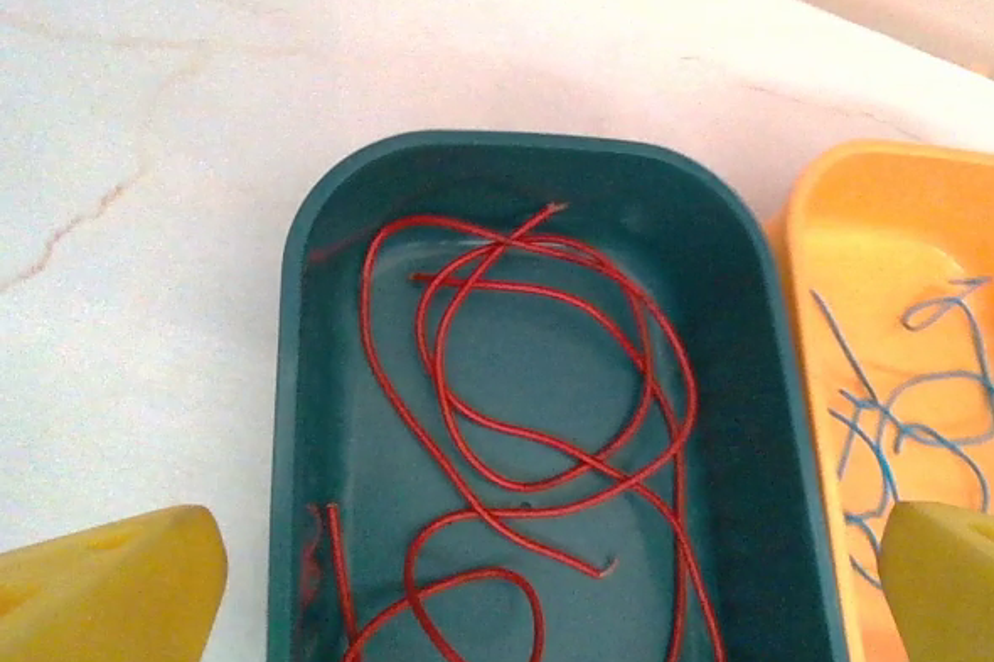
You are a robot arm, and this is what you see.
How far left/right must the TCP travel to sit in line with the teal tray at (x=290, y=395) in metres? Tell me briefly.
0.070 m to the left or so.
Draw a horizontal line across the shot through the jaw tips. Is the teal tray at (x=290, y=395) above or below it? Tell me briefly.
In the shot, the teal tray at (x=290, y=395) is above the jaw tips.
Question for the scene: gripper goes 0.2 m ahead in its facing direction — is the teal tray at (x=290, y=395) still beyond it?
nope
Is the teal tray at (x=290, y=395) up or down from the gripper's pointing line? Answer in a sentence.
For pointing at the teal tray at (x=290, y=395), the required vertical shift in the end effector's frame is down.
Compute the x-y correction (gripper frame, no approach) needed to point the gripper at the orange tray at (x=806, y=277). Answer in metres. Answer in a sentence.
Go 0.093 m to the right and 0.026 m down.
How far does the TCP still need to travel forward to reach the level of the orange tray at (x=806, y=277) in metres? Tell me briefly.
0.147 m or so.
